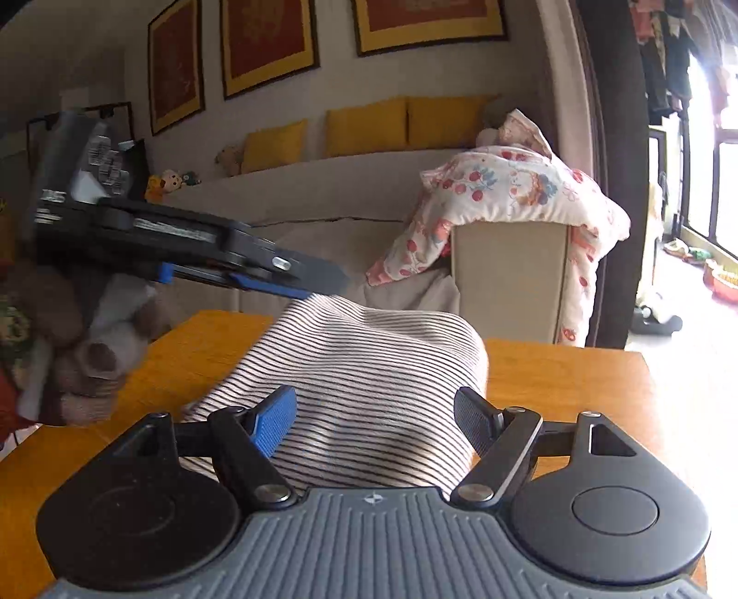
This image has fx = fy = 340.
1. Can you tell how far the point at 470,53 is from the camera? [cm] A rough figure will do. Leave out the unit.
111
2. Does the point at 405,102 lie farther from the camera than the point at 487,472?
yes
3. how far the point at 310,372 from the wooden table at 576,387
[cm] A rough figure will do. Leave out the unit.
22
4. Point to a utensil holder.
no utensil holder in view
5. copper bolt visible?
no
